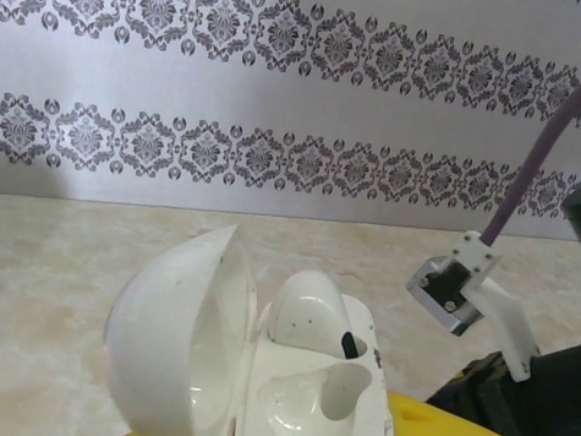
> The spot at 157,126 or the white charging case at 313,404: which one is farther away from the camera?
spot at 157,126
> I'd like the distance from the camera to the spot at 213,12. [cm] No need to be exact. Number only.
47
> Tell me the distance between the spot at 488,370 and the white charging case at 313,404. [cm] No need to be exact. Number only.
20
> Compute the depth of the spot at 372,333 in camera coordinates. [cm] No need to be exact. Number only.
8
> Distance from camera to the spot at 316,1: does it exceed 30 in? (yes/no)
No.
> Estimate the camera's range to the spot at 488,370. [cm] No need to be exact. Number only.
24
